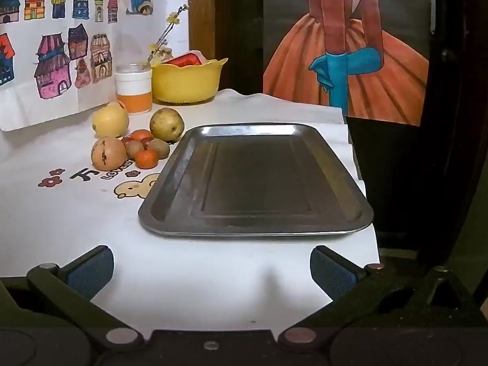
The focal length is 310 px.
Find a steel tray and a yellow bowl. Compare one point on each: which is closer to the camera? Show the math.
Steel tray: pixel (229, 179), depth ≈ 34.0 cm
Yellow bowl: pixel (175, 84), depth ≈ 65.6 cm
Comparison: 34.0 < 65.6
Closer to the camera: steel tray
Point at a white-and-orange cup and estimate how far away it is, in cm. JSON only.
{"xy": [134, 77], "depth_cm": 59.6}
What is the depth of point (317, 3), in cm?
83.3
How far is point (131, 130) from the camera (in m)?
0.53
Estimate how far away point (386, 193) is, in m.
1.03
